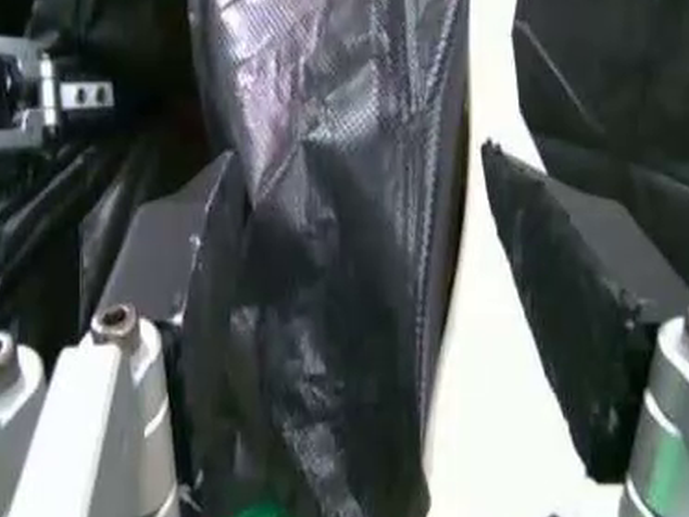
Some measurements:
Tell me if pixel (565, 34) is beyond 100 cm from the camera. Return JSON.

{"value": false}

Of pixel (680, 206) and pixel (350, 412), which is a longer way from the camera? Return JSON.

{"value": "pixel (680, 206)"}

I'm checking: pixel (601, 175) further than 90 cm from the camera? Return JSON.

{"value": false}

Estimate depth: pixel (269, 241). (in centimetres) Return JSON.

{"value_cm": 13.2}

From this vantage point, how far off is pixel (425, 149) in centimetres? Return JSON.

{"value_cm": 13.3}

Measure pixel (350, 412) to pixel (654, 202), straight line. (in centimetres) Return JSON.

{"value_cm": 37.3}

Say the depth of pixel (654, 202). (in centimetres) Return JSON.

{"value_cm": 43.2}

